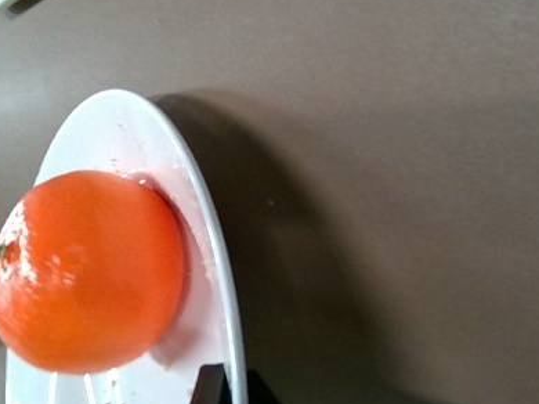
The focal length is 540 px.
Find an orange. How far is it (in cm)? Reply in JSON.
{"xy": [87, 258], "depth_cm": 18.1}
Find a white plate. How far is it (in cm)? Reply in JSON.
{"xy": [119, 133], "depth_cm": 21.1}
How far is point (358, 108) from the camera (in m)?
0.134
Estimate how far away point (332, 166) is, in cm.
14.5
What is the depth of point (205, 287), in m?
0.195
